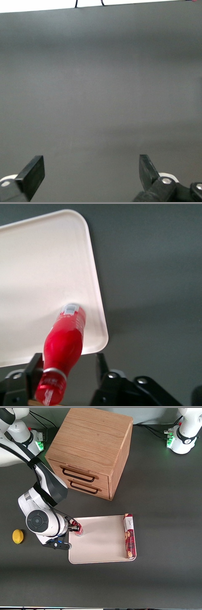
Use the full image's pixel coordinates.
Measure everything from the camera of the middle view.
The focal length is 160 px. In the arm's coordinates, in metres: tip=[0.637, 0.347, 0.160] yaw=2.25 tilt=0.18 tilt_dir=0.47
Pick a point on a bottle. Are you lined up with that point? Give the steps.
Bottle: at (65, 345)
Where the gripper would land: (68, 353)
Offset right in the image ≈ -0.004 m
Offset up in the image ≈ 0.003 m
Image right, in the arm's axes = (cos(yaw), sin(yaw)) = (cos(2.25), sin(2.25)) = (-0.628, 0.778)
Image up, in the arm's axes = (-sin(yaw), cos(yaw)) = (-0.778, -0.628)
Move = offset right × image right + offset up × image up = -0.004 × (-0.628, 0.778) + 0.003 × (-0.778, -0.628) = (0.000, -0.005) m
Target = tip + move = (0.637, 0.347) + (0.000, -0.005) = (0.637, 0.342) m
Length of the move = √(0.000² + (-0.005)²) = 0.005 m
Lined up (within 0.02 m)? 0.005 < 0.02, so yes
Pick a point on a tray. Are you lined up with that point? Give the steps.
Tray: at (17, 275)
Where the gripper would land: (68, 353)
Offset right in the image ≈ -0.106 m
Offset up in the image ≈ 0.063 m
Image right, in the arm's axes = (cos(yaw), sin(yaw)) = (cos(2.25), sin(2.25)) = (-0.628, 0.778)
Image up, in the arm's axes = (-sin(yaw), cos(yaw)) = (-0.778, -0.628)
Move = offset right × image right + offset up × image up = -0.106 × (-0.628, 0.778) + 0.063 × (-0.778, -0.628) = (0.018, -0.122) m
Target = tip + move = (0.637, 0.347) + (0.018, -0.122) = (0.655, 0.225) m
Length of the move = √(0.018² + (-0.122)²) = 0.123 m
Lined up (within 0.02 m)? 0.123 ≥ 0.02, so no
